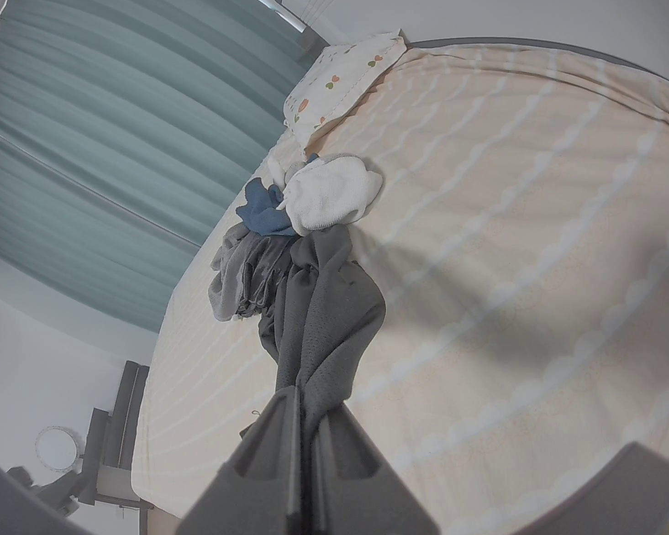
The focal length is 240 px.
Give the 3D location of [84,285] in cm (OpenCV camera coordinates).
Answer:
(-262.6, 20.7, 166.5)

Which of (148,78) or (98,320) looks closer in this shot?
(148,78)

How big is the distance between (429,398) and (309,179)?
34.7cm

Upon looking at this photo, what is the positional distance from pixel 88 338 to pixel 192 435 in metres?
2.621

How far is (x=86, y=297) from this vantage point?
1.758 meters

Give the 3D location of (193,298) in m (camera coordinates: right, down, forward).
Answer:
(-0.660, 0.148, 0.986)

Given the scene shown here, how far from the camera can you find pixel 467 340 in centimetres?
19.0

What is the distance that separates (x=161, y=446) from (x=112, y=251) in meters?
1.866

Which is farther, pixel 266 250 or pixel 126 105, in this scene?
pixel 126 105

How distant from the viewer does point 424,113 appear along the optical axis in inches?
14.21

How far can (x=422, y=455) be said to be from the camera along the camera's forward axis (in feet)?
0.544

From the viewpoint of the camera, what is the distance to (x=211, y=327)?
25.36 inches

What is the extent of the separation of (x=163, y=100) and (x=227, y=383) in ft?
5.246

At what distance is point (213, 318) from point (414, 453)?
66.7cm

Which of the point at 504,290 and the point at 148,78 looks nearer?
the point at 504,290

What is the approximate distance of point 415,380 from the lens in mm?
205

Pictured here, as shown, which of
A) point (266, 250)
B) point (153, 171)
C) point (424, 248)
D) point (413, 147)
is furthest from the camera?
point (153, 171)

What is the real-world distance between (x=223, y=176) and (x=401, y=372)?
166.7cm

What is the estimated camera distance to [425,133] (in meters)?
0.341

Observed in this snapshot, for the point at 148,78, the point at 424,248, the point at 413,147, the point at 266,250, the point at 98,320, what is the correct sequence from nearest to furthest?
the point at 424,248
the point at 413,147
the point at 266,250
the point at 148,78
the point at 98,320

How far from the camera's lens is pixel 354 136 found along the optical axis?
19.63 inches

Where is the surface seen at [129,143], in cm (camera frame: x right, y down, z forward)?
(-131.9, -83.7, 108.6)

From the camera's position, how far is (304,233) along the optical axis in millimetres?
374
